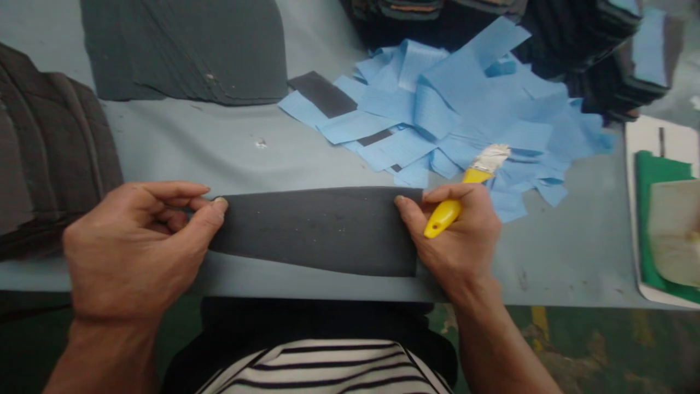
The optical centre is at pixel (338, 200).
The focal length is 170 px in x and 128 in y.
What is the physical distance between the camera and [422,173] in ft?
0.753

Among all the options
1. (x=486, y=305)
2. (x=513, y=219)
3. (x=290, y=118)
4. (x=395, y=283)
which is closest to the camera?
(x=486, y=305)

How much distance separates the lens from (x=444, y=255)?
0.522 ft

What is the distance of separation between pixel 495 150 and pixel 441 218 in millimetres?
123

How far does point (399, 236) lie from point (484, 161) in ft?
0.462

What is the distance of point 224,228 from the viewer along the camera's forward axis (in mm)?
181

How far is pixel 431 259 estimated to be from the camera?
16.6cm

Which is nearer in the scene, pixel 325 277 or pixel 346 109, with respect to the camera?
pixel 325 277

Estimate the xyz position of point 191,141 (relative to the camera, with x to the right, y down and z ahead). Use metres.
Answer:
(-0.164, -0.087, 0.194)

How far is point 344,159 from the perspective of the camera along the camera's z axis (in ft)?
0.713

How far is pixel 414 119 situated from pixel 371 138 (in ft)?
0.222

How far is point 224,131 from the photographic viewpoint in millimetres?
201

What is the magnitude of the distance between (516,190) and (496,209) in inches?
1.84

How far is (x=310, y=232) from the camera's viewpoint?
0.188m

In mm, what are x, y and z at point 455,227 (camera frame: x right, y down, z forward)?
(108, 35, 161)

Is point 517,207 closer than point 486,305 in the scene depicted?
No

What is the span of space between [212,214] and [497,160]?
0.953 feet

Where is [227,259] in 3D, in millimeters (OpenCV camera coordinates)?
(-112, 80, 174)

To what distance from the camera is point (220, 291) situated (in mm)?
174

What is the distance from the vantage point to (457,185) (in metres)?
0.159

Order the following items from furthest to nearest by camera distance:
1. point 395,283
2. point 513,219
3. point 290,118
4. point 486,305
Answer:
1. point 513,219
2. point 290,118
3. point 395,283
4. point 486,305

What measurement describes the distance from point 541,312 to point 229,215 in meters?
2.014

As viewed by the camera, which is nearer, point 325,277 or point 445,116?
point 325,277
